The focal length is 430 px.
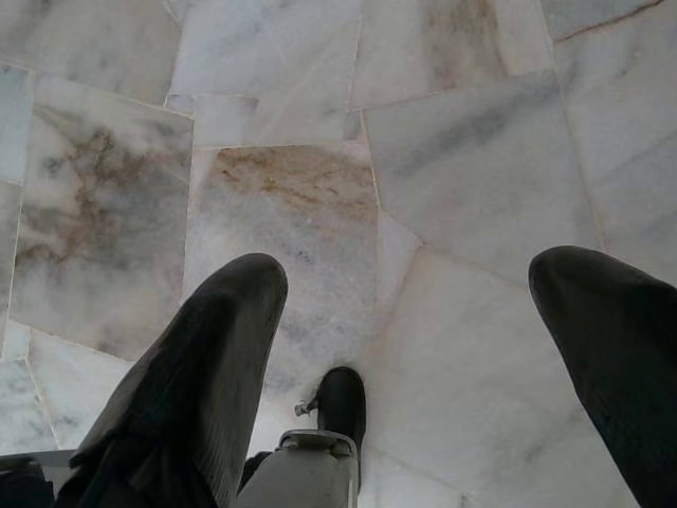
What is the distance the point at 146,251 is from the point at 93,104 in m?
0.290

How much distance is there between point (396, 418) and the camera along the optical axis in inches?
25.38

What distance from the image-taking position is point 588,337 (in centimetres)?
8.0

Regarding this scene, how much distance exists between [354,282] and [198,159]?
33.7 centimetres

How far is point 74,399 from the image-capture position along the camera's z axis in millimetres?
709

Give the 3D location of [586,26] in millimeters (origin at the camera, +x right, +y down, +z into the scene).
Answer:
(389, -356, 669)

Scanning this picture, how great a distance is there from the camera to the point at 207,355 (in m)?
0.063

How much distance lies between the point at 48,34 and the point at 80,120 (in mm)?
187

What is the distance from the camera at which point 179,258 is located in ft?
2.327

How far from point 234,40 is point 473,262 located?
1.804 ft

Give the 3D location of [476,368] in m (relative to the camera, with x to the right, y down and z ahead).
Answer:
(0.204, 0.173, 0.635)

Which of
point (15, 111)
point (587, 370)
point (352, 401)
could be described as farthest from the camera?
point (15, 111)

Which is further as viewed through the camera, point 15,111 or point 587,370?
point 15,111

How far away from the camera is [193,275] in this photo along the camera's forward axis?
0.703 metres

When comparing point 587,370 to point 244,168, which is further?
point 244,168

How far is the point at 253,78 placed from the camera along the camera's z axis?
72.4 cm

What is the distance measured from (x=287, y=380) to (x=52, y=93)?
666mm

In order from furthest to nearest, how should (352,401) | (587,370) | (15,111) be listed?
(15,111), (352,401), (587,370)

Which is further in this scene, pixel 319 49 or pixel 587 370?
pixel 319 49

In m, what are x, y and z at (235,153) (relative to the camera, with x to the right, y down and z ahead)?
(-0.174, -0.165, 0.715)

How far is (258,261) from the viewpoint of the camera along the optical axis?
0.318ft

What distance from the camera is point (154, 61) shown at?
0.750 meters

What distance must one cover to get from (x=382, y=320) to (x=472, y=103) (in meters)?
0.372
